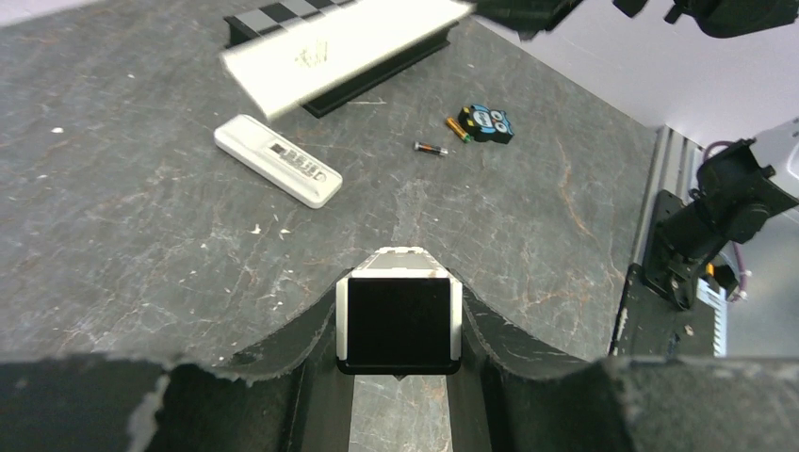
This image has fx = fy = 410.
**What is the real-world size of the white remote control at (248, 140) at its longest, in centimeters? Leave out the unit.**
13

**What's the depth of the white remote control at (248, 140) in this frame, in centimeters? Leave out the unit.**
40

